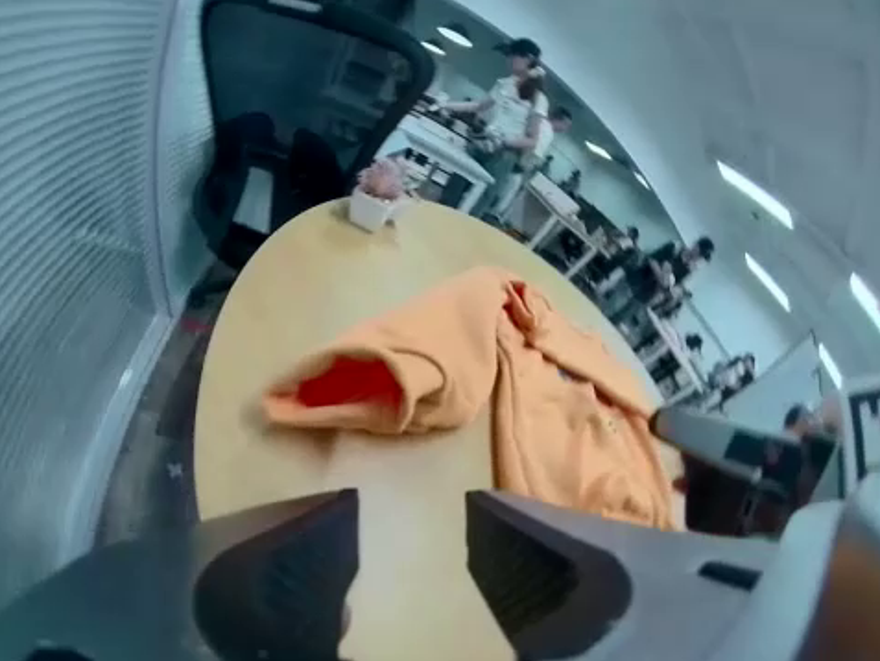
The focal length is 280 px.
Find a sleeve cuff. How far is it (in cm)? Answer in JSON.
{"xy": [360, 386], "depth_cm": 17.5}
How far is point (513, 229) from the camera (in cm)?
383.6
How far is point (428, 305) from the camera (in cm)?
29.0
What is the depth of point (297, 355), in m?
0.20
